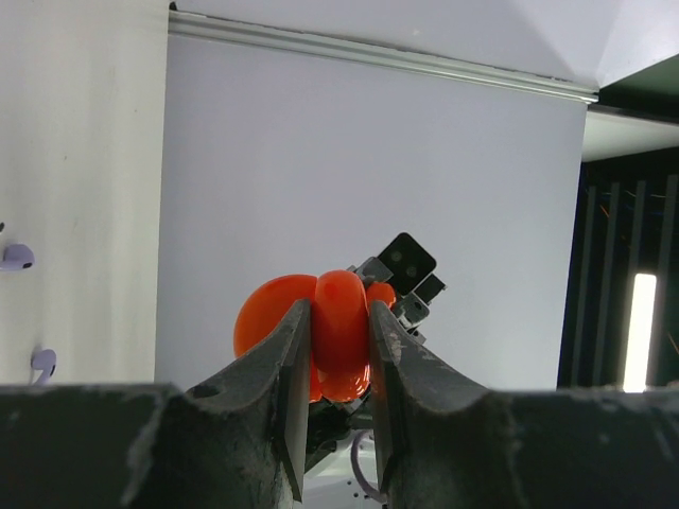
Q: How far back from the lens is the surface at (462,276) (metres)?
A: Somewhere near 0.920 metres.
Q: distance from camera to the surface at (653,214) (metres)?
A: Its depth is about 2.054 metres.
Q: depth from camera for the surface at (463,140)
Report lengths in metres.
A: 0.901 metres or so.
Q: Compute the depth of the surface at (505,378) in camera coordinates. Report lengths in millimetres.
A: 965 millimetres from the camera.
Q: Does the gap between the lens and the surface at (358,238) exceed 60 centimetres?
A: Yes.
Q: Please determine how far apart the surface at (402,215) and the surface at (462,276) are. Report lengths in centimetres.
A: ~19.5 centimetres
